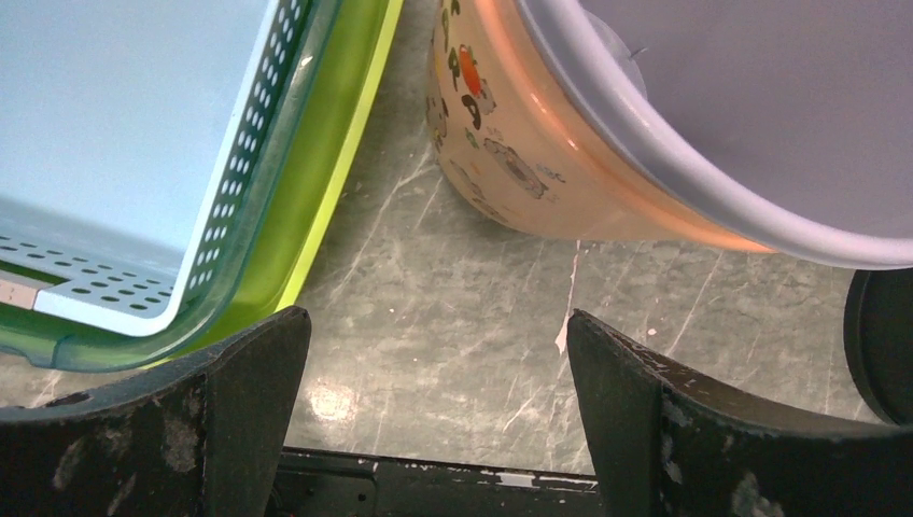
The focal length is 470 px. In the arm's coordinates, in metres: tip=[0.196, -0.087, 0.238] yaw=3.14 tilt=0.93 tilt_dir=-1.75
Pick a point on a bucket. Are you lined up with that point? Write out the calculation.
Bucket: pixel (642, 119)
Where the gripper would land if lowered straight down: (382, 289)
Offset right in the picture ≈ 0.040 m
Offset up in the picture ≈ 0.051 m
Picture right, in the arm's axes = (cos(yaw), sin(yaw)) = (cos(3.14), sin(3.14)) = (-1.000, 0.002)
Picture up, in the arm's axes = (-sin(yaw), cos(yaw)) = (-0.002, -1.000)
Move = offset right * picture right + offset up * picture up = 0.040 * (-1.000, 0.002) + 0.051 * (-0.002, -1.000) = (-0.040, -0.051) m
New position = tip + move = (0.196, -0.087) + (-0.040, -0.051) = (0.156, -0.138) m
Distance to move = sqrt((-0.040)^2 + (-0.051)^2) = 0.065 m
Lined up (within 0.02 m)? 0.065 >= 0.02, so no
